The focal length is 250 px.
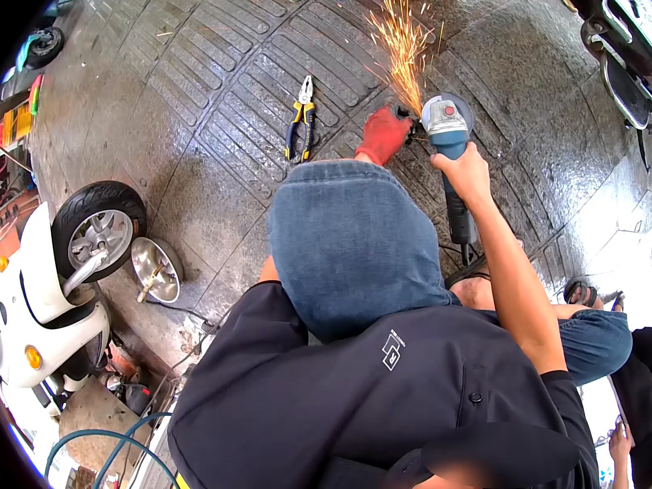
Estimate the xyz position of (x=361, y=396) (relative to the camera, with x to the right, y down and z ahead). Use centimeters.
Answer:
(2.3, 11.1, 15.8)

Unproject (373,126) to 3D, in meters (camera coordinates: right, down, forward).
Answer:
(0.076, -0.197, 0.382)

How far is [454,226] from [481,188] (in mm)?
100

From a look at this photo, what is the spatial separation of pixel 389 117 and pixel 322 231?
0.314 m

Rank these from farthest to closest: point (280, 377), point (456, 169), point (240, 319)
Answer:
point (456, 169) > point (240, 319) > point (280, 377)

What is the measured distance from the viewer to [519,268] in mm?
264

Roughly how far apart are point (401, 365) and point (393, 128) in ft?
1.136

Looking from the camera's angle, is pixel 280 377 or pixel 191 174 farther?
pixel 191 174

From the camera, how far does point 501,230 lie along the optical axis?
291mm

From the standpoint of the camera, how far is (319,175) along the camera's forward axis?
6.60 inches

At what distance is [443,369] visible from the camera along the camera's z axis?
19.3 cm

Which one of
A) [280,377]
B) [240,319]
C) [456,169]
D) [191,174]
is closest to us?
[280,377]

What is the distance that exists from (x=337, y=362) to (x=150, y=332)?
1.243 metres

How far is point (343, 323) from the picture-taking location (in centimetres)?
21.3

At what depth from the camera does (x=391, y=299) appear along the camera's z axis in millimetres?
189

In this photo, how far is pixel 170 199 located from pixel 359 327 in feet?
2.352

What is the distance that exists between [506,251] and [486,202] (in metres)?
0.078

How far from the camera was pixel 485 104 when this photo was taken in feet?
1.345

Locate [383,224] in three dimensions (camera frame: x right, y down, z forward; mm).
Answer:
(35, -12, 151)

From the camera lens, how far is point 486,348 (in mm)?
219

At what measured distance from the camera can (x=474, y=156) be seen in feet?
1.131

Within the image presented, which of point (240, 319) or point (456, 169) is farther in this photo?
point (456, 169)
